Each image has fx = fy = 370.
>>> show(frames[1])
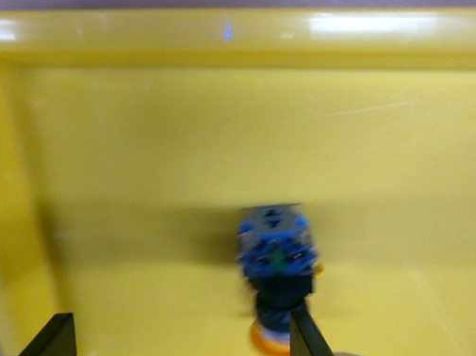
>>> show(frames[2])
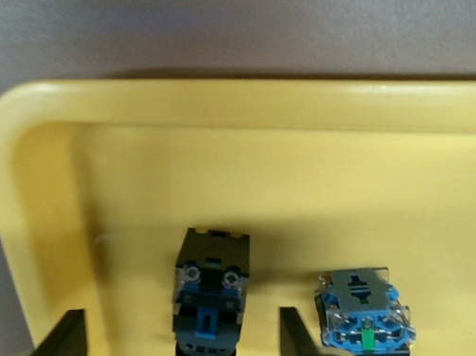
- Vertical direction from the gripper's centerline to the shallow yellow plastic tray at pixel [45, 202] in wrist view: up
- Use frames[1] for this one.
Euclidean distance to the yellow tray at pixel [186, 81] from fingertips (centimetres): 10.8
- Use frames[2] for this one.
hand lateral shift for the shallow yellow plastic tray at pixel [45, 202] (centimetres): left by 6.0
